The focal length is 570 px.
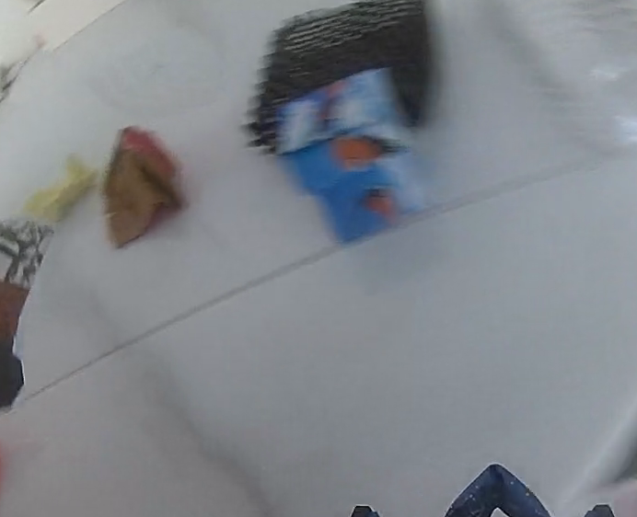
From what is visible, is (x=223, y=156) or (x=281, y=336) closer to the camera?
(x=281, y=336)

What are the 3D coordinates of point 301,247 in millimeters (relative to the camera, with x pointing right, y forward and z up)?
(-9, 283, 6)

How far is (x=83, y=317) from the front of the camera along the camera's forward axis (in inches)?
13.40

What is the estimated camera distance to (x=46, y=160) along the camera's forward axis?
0.53 meters

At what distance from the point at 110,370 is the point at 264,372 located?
10.8 cm

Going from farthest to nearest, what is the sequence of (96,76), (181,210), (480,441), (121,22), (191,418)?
(121,22)
(96,76)
(181,210)
(191,418)
(480,441)

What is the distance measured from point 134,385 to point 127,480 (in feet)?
0.17

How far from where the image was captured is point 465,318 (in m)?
0.22

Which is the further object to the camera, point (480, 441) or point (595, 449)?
point (480, 441)

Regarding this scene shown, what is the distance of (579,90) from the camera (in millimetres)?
208

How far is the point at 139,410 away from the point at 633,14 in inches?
11.66

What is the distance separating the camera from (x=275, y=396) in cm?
23.9

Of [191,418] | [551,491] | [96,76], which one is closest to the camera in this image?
[551,491]

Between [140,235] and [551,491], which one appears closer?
[551,491]

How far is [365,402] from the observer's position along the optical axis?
218 mm

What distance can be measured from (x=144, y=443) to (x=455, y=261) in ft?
0.56

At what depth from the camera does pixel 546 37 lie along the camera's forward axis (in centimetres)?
22.5

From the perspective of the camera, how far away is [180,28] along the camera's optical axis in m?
0.56

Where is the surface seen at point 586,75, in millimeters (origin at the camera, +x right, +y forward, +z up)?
(101, 203, 78)

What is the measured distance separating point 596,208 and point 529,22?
9.4 centimetres

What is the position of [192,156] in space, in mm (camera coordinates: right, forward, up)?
(-88, 382, 71)

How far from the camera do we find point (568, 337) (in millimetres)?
196

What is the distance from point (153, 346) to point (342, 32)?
20.5 centimetres
